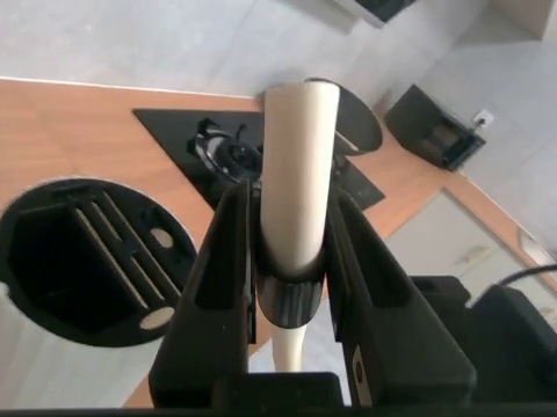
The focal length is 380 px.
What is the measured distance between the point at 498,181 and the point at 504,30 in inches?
25.05

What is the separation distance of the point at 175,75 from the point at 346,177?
18.94 inches

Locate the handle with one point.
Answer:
[295, 139]

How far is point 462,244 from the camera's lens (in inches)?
58.50

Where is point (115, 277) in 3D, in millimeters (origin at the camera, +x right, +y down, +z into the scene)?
(-107, 45, 242)

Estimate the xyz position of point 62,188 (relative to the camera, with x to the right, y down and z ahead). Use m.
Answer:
(-0.153, -0.014, 0.259)

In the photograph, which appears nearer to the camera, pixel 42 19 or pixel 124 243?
pixel 124 243

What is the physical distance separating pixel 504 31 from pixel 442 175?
0.666 meters

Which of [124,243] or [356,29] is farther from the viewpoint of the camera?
[356,29]

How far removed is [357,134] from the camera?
1.040 meters

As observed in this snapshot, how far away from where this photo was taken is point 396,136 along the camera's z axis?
159.4 centimetres

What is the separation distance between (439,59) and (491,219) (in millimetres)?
767

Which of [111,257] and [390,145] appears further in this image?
[390,145]

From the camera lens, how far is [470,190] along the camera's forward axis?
1673 mm

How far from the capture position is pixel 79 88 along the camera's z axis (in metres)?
0.648

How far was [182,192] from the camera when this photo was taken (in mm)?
616

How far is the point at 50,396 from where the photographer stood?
9.24 inches

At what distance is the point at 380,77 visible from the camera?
57.97 inches
